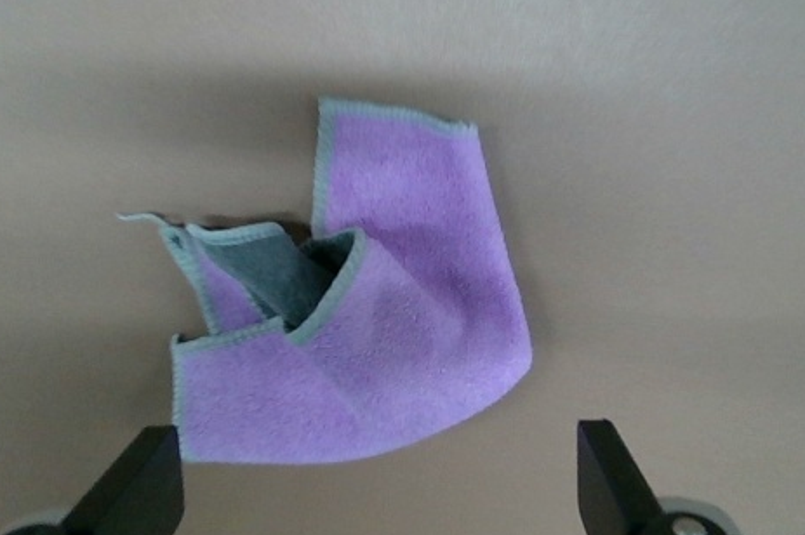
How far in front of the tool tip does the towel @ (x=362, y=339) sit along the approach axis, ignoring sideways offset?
10.1 cm
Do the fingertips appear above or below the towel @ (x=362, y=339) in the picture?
below
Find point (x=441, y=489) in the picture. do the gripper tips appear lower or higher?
higher
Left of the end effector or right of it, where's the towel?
left
